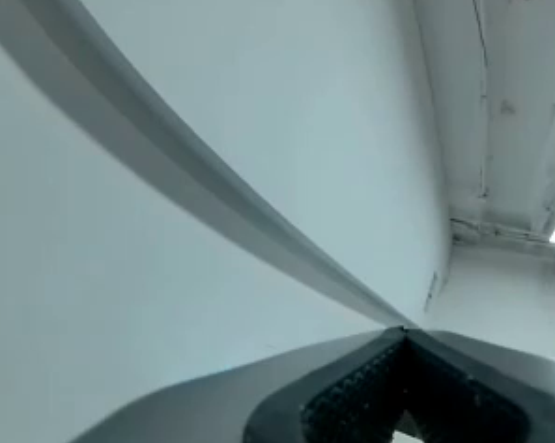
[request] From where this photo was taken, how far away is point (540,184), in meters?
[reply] 2.08
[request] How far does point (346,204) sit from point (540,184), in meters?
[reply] 2.54
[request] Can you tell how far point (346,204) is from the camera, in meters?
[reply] 1.33
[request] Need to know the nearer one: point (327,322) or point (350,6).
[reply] point (350,6)
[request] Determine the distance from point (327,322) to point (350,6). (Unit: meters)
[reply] 1.66
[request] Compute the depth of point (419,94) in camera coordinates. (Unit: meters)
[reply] 1.69
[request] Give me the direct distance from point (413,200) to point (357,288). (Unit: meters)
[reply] 0.82
